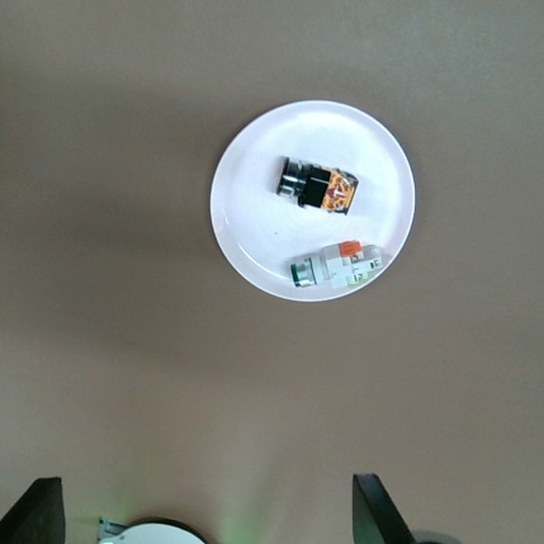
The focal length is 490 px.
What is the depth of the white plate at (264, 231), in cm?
44.7
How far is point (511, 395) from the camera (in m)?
0.53
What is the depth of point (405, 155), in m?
0.43
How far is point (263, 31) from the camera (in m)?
0.41
